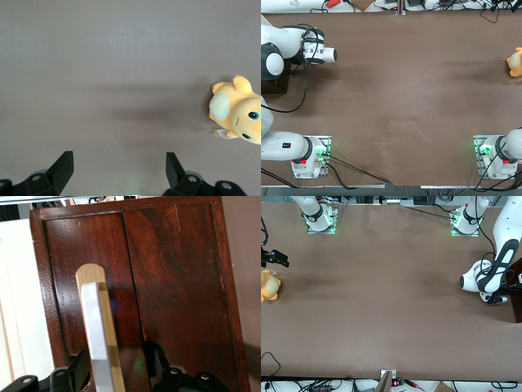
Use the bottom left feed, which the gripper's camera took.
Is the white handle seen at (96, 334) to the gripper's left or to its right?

left

